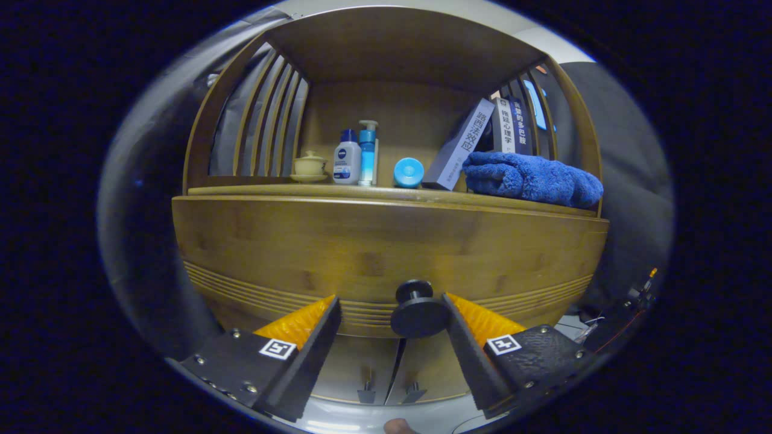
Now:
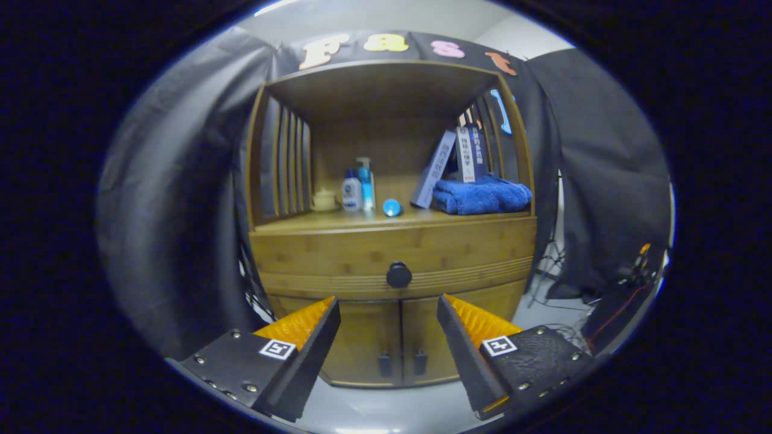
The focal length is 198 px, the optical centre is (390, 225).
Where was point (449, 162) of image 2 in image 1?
[483, 137]
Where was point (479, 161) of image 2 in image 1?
[521, 141]
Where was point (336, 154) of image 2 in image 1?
[335, 117]
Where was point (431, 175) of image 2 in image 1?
[461, 146]
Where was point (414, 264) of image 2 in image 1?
[444, 283]
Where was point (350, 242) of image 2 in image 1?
[319, 226]
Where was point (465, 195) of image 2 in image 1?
[537, 168]
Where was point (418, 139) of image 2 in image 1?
[441, 110]
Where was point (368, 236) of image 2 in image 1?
[359, 218]
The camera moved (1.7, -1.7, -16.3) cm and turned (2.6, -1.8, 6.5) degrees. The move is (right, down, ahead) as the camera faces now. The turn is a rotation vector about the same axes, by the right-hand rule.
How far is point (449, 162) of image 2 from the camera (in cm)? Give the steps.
In image 1: (483, 137)
Lens distortion: too large to triangulate
Depth ≈ 56.2 cm
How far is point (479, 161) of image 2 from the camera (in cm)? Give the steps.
In image 1: (521, 141)
Lens distortion: too large to triangulate
Depth ≈ 46.5 cm
